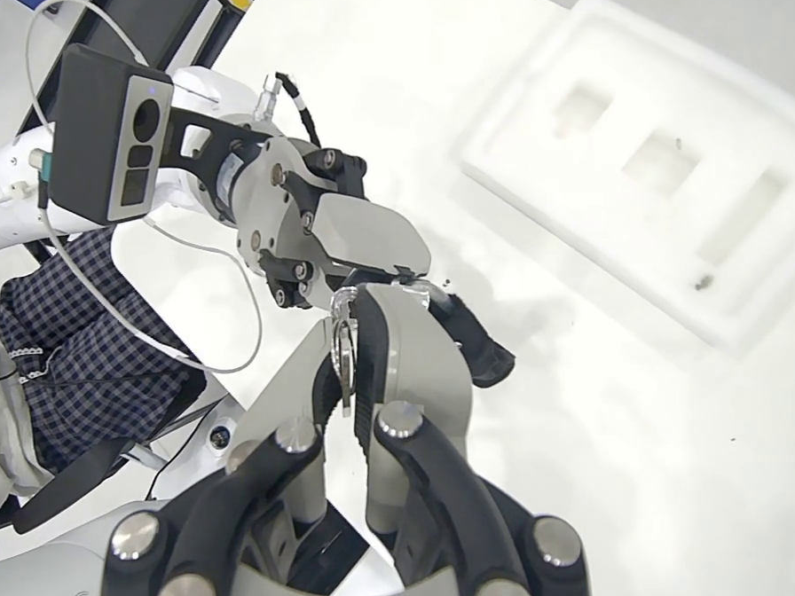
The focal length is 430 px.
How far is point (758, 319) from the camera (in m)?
0.375
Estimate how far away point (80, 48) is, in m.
0.156
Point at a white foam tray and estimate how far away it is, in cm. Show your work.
Location: (683, 173)
Opposite edges: (596, 262), (734, 63)
Apparent span = √((734 − 596)² + (262 − 63)²) = 242 px
Actual span ≈ 21.3 cm
Depth = focal length × actual span ÷ apparent span = 430 × 21.3 ÷ 242 = 37.8 cm
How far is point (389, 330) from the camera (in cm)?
10.4
